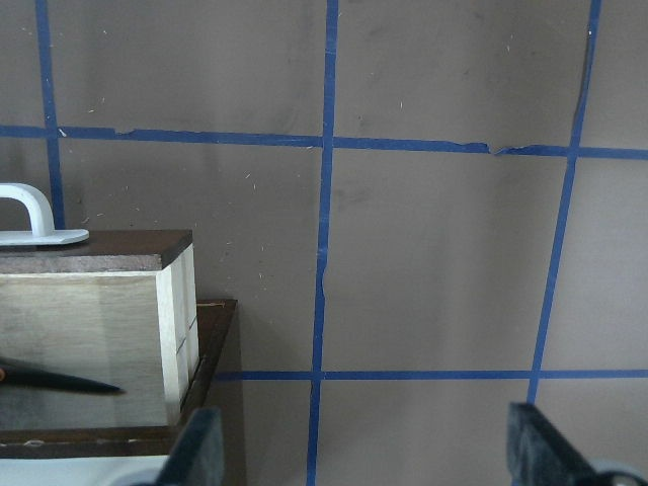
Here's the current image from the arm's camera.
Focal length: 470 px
### Of the two, the surface at (105,47) and the surface at (396,316), which is closest to the camera? Reply in plain English.
Between the surface at (105,47) and the surface at (396,316), the one that comes first in depth is the surface at (105,47).

### What's the distance to the surface at (339,303) from the camera position? Reply in plain English.
The range from the camera to the surface at (339,303) is 47.3 cm.

### Is the camera more than 20 cm away from the surface at (175,291)? Write 1 for yes and 0 for no.
1

### What distance separates the surface at (100,412) from the camera? Reply in plain English.
From the lens, the surface at (100,412) is about 34.1 cm away.

